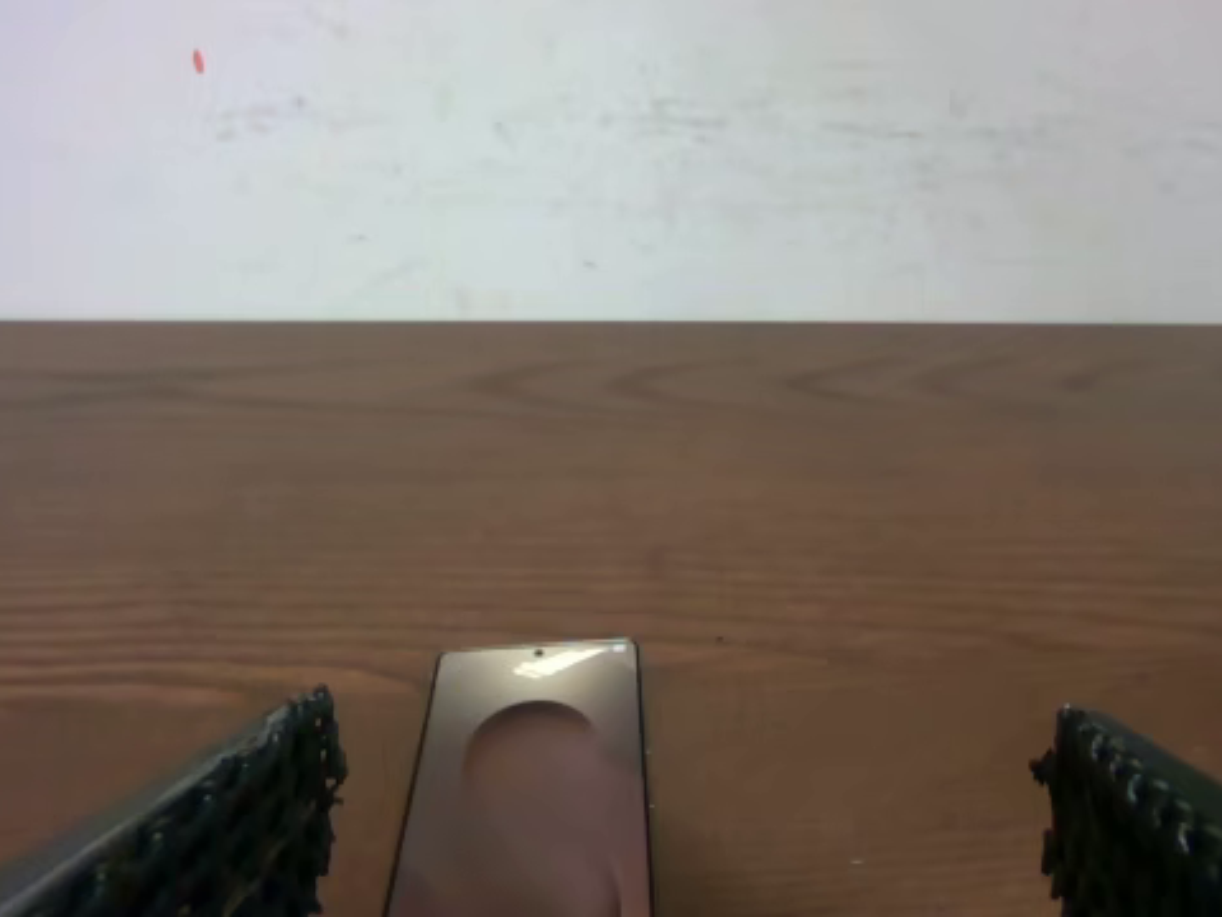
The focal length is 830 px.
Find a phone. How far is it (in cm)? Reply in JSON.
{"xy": [528, 811], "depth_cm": 27.2}
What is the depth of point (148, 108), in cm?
50.7
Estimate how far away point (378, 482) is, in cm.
42.5
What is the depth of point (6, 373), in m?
0.496
